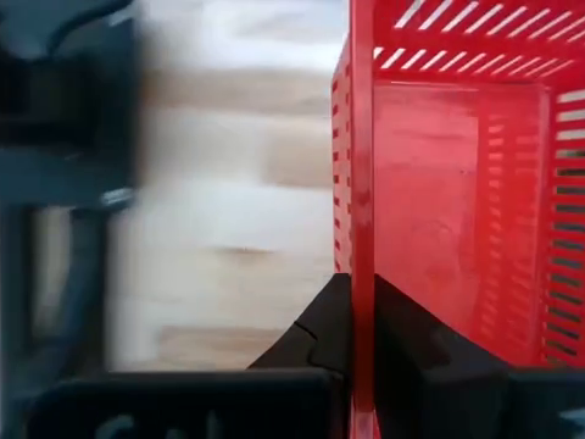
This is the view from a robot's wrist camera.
Q1. Between pixel column 383, row 206 and pixel column 244, row 117, which is further from where the shot was taken? Return JSON.
A1. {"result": "pixel column 244, row 117"}

Q2. For this image, determine the depth of pixel column 310, row 340. Give it in centimeters. A rough figure will do. Return JSON.
A2. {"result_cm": 7}

Q3. Need depth of pixel column 518, row 140 from the camera. Give it in centimeters. A rough figure will do. Return JSON.
A3. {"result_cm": 20}

Q4. Can you tell me whether pixel column 547, row 61 or pixel column 49, row 85 is closer to the camera? Return JSON.
A4. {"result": "pixel column 547, row 61"}

Q5. At what distance from the camera does pixel column 229, row 55 appear, in centimeters? A rough figure will do. Return JSON.
A5. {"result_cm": 26}

Q6. In three-dimensional space, how far apart are pixel column 310, row 340 and pixel column 229, row 55, in centimeters? A rough figure will do. Return JSON.
A6. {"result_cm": 23}

